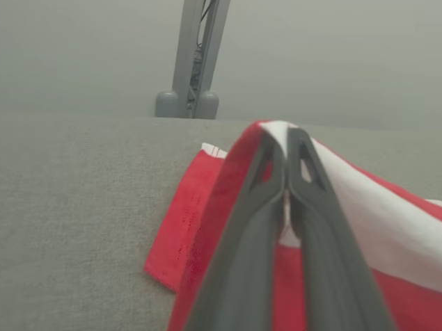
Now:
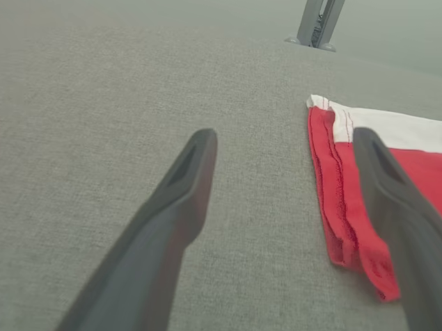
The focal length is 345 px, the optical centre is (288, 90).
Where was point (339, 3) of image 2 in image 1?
[215, 48]
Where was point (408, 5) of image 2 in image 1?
[288, 44]
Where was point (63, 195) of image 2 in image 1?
out of view
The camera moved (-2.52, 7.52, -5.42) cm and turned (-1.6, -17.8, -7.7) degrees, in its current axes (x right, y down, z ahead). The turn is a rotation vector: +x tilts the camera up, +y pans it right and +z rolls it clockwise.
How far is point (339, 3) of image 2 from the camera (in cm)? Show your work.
Same point in image 1: (215, 48)
Lens distortion: small
Without the rotation = (215, 48) rotated by (1.6, 17.8, 7.7) degrees = (330, 37)
Parallax in y = 37 − 3 = 34 px
Pixels from centre = 37 − 90 = -53 px
Depth = (focal length × move down − pixels from centre × move ahead) / parallax = (345 × 7.52 − (-53) × (-5.42)) / 34 = (2594.4 − 287.26) / 34 = 2307.14 / 34 = 67.9 cm
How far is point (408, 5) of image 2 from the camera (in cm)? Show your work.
Same point in image 1: (288, 44)
Lens distortion: small
Without the rotation = (288, 44) rotated by (1.6, 17.8, 7.7) degrees = (406, 39)
Parallax in y = 39 − 5 = 34 px
Pixels from centre = 39 − 90 = -51 px
Depth = (focal length × move down − pixels from centre × move ahead) / parallax = (345 × 7.52 − (-51) × (-5.42)) / 34 = (2594.4 − 276.42) / 34 = 2317.98 / 34 = 68.2 cm
